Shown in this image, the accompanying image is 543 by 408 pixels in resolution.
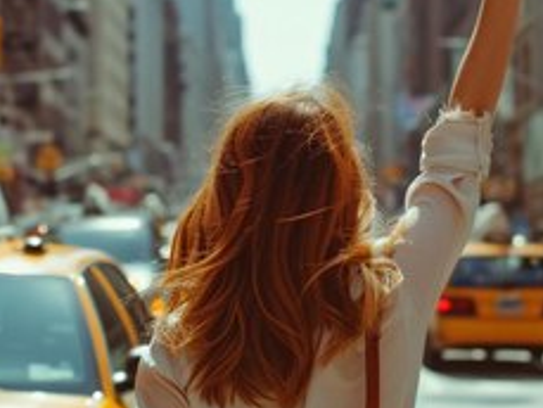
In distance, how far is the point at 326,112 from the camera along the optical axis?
2843 millimetres

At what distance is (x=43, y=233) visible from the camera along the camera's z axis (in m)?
7.32

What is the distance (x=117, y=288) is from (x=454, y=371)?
41.0 ft

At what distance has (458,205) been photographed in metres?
2.95

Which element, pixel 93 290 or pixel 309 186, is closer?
pixel 309 186

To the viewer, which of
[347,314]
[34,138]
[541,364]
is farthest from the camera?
[34,138]

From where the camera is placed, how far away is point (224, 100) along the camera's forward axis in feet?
10.9

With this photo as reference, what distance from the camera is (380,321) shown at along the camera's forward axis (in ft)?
9.05

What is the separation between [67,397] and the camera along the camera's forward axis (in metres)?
6.13

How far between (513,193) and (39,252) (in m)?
64.5

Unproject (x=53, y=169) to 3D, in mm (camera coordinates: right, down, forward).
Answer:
(-10261, -1617, 78578)

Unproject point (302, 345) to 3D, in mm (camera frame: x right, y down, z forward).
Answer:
(50, 230, 2717)

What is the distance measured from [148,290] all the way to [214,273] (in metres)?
0.30

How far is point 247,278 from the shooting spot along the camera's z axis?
2.78 meters

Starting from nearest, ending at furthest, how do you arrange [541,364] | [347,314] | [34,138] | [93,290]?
[347,314] < [93,290] < [541,364] < [34,138]

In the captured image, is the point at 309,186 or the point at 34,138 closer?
the point at 309,186

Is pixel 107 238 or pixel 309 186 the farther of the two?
pixel 107 238

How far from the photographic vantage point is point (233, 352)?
271 centimetres

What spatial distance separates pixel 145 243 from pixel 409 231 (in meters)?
19.5

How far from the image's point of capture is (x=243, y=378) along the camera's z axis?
2.72 metres

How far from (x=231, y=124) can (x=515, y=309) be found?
17299 millimetres

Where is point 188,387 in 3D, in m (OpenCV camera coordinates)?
(-0.14, 0.31, 2.78)

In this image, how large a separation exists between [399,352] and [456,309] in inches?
679
